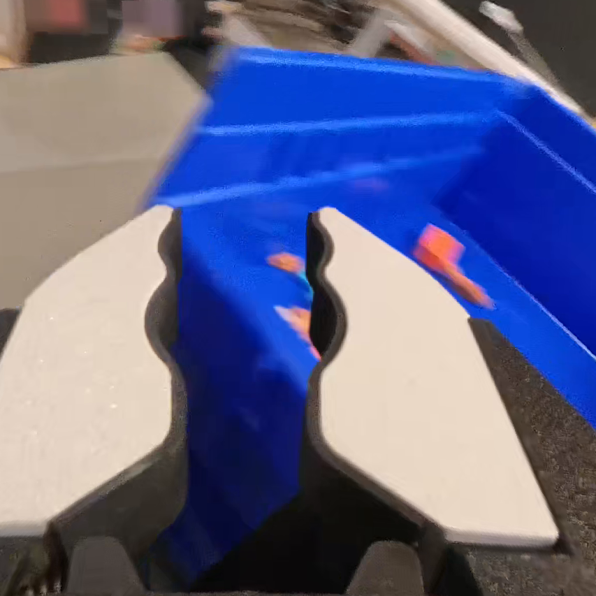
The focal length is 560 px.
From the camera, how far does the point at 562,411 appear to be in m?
0.084

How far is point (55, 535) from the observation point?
0.063 meters

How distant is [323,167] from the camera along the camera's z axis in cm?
23.7

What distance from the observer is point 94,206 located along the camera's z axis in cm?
34.2

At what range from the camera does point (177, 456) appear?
0.074 metres

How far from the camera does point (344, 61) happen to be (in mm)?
196

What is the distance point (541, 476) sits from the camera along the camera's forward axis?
75mm

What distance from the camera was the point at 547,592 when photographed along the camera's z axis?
64 millimetres

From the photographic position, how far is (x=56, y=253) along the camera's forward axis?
302 mm
